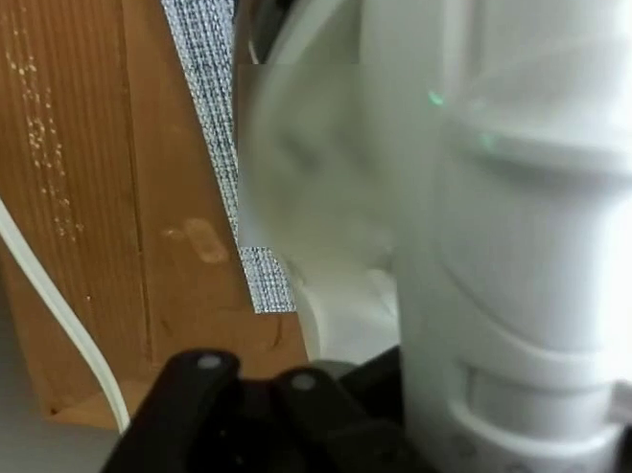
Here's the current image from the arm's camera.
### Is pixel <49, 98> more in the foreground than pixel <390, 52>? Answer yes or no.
no

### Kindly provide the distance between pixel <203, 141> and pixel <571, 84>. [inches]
about 10.3 in

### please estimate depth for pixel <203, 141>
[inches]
about 12.9 in

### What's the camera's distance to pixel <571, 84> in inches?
about 3.2 in

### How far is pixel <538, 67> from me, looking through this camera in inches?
about 3.2 in

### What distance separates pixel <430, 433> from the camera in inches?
about 3.8 in

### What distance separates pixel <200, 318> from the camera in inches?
about 16.4 in

